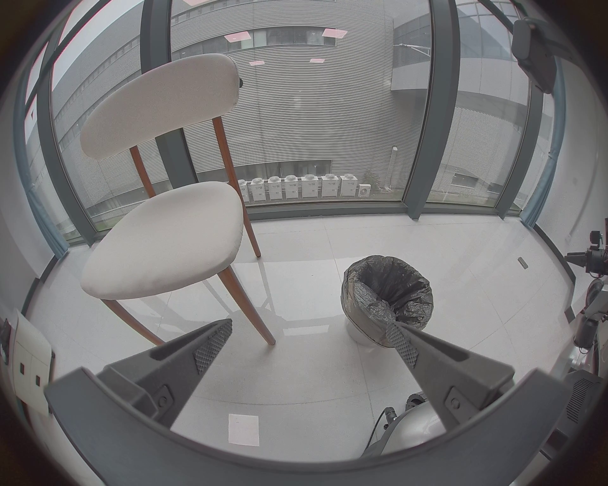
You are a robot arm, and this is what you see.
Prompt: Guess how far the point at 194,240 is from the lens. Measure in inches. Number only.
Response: 9.0

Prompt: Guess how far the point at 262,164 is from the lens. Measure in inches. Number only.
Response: 31.9

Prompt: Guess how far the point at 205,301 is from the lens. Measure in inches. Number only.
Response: 23.1

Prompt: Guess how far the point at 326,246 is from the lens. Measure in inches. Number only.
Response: 32.0

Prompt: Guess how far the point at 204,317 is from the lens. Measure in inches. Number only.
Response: 21.2

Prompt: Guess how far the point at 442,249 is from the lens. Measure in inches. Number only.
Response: 31.1

